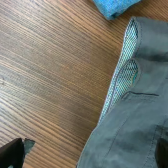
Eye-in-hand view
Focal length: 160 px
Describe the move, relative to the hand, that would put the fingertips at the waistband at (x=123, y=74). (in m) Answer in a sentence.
The displacement from the fingertips to the waistband at (x=123, y=74) in the end-effector frame is 0.039 m to the right, 0.002 m up and 0.113 m forward.
